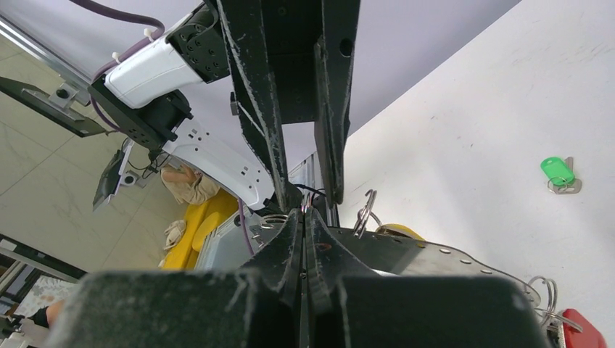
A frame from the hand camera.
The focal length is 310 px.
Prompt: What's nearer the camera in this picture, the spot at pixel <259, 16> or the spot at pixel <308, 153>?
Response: The spot at pixel <259, 16>

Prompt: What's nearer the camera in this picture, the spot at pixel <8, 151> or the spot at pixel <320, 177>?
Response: The spot at pixel <320, 177>

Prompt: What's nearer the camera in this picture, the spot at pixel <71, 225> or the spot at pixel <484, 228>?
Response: The spot at pixel <484, 228>

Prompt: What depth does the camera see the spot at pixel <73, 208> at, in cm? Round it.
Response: 248 centimetres

